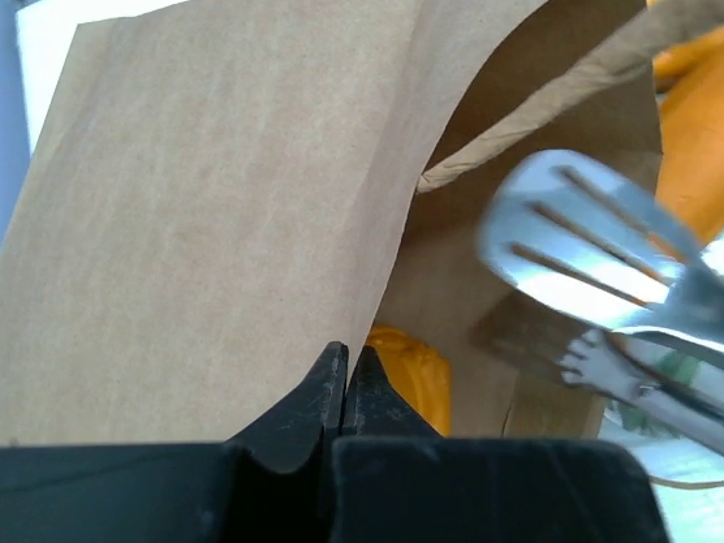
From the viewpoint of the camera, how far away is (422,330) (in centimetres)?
28.0

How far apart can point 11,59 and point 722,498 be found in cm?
64.4

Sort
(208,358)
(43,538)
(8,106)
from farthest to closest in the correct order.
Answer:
(8,106) → (208,358) → (43,538)

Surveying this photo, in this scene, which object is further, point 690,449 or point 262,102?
point 690,449

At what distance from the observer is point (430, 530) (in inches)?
1.16

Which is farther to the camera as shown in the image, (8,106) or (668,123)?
(8,106)

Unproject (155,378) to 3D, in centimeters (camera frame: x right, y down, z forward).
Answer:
(-9.0, 4.7, 22.1)

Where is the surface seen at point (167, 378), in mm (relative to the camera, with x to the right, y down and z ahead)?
(-83, 46, 217)

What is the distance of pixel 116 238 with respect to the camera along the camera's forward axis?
25.8cm

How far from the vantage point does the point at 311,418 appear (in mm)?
88

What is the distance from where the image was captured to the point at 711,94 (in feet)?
0.92

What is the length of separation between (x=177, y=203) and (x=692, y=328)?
0.694ft

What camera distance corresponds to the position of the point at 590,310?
14.8 cm

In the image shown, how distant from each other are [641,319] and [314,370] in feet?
0.31

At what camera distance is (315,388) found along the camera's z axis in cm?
10.5

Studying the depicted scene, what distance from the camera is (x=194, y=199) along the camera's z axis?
0.24m

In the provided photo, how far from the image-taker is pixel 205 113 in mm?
247

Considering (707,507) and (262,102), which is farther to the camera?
(707,507)

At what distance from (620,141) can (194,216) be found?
0.20 metres

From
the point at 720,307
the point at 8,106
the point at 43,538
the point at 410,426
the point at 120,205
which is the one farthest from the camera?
the point at 8,106

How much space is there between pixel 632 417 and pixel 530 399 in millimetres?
73

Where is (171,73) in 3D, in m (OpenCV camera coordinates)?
(-0.099, -0.102, 0.268)

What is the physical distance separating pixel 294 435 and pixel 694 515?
29.3 cm
